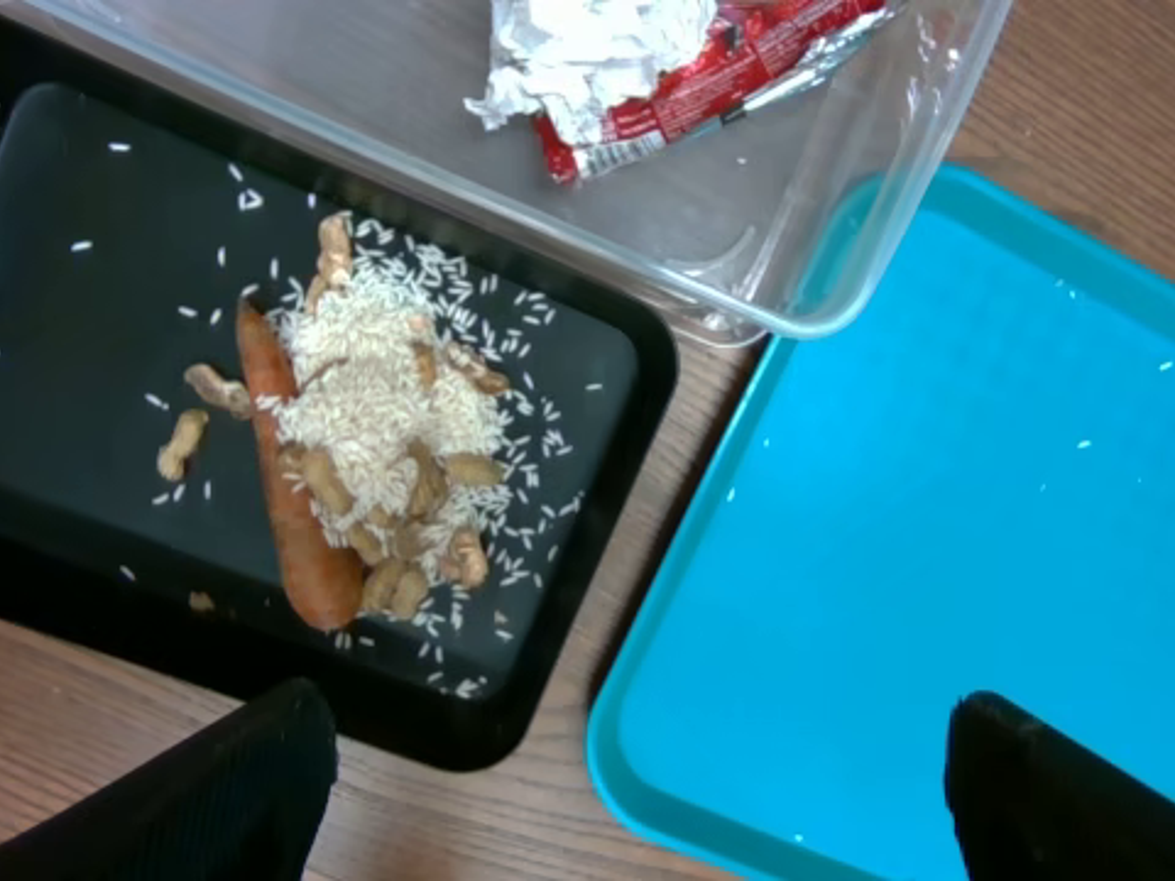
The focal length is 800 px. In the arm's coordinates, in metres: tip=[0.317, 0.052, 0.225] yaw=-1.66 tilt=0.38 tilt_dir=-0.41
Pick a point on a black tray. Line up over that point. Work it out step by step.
Black tray: pixel (8, 502)
Spot straight below the gripper: (568, 474)
Error right in the picture ~ -0.214 m
Error up in the picture ~ -0.010 m
Picture right, in the arm's axes = (cos(yaw), sin(yaw)) = (cos(-1.66), sin(-1.66)) = (-0.089, -0.996)
Picture up, in the arm's axes = (-sin(yaw), cos(yaw)) = (0.996, -0.089)
Move = error right * picture right + error up * picture up = -0.214 * (-0.089, -0.996) + (-0.010) * (0.996, -0.089) = (0.009, 0.214) m
Goal = tip + move = (0.317, 0.052) + (0.009, 0.214) = (0.326, 0.266) m
Length of the move = sqrt(0.009**2 + 0.214**2) = 0.214 m
Lined up already (within 0.02 m)? 0.214 >= 0.02, so no
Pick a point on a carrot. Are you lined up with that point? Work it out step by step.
Carrot: pixel (324, 571)
Spot straight below the gripper: (568, 474)
Error right in the picture ~ -0.090 m
Error up in the picture ~ -0.033 m
Picture right, in the arm's axes = (cos(yaw), sin(yaw)) = (cos(-1.66), sin(-1.66)) = (-0.089, -0.996)
Picture up, in the arm's axes = (-sin(yaw), cos(yaw)) = (0.996, -0.089)
Move = error right * picture right + error up * picture up = -0.090 * (-0.089, -0.996) + (-0.033) * (0.996, -0.089) = (-0.025, 0.093) m
Goal = tip + move = (0.317, 0.052) + (-0.025, 0.093) = (0.292, 0.145) m
Length of the move = sqrt((-0.025)**2 + 0.093**2) = 0.096 m
Lined up (within 0.02 m)? 0.096 >= 0.02, so no
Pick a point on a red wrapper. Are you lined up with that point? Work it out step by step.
Red wrapper: pixel (764, 35)
Spot straight below the gripper: (568, 474)
Error right in the picture ~ 0.069 m
Error up in the picture ~ 0.163 m
Picture right, in the arm's axes = (cos(yaw), sin(yaw)) = (cos(-1.66), sin(-1.66)) = (-0.089, -0.996)
Picture up, in the arm's axes = (-sin(yaw), cos(yaw)) = (0.996, -0.089)
Move = error right * picture right + error up * picture up = 0.069 * (-0.089, -0.996) + 0.163 * (0.996, -0.089) = (0.156, -0.083) m
Goal = tip + move = (0.317, 0.052) + (0.156, -0.083) = (0.473, -0.031) m
Length of the move = sqrt(0.156**2 + (-0.083)**2) = 0.177 m
Lined up (within 0.02 m)? 0.177 >= 0.02, so no
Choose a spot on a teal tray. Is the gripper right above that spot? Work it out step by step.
Teal tray: pixel (1058, 502)
Spot straight below the gripper: (568, 474)
Error right in the picture ~ 0.214 m
Error up in the picture ~ -0.014 m
Picture right, in the arm's axes = (cos(yaw), sin(yaw)) = (cos(-1.66), sin(-1.66)) = (-0.089, -0.996)
Picture up, in the arm's axes = (-sin(yaw), cos(yaw)) = (0.996, -0.089)
Move = error right * picture right + error up * picture up = 0.214 * (-0.089, -0.996) + (-0.014) * (0.996, -0.089) = (-0.033, -0.212) m
Goal = tip + move = (0.317, 0.052) + (-0.033, -0.212) = (0.284, -0.160) m
Length of the move = sqrt((-0.033)**2 + (-0.212)**2) = 0.215 m
Lined up (within 0.02 m)? 0.215 >= 0.02, so no
